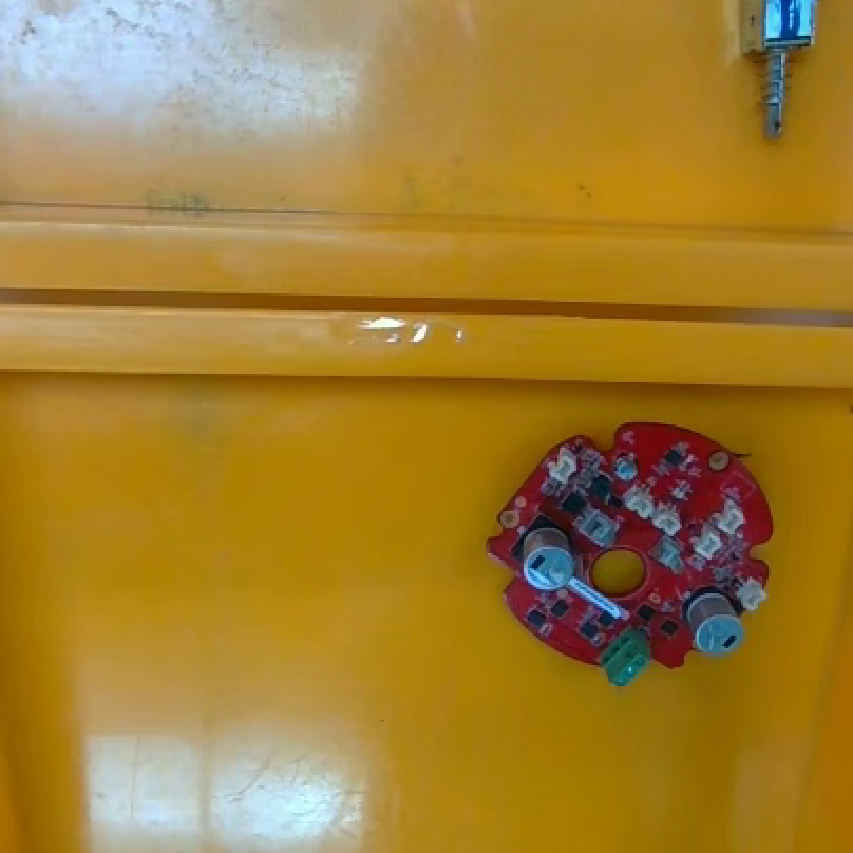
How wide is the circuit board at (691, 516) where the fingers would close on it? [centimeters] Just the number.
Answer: 8.8
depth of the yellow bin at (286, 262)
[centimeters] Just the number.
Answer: 18.8
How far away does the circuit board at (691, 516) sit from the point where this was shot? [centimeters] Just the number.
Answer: 27.3
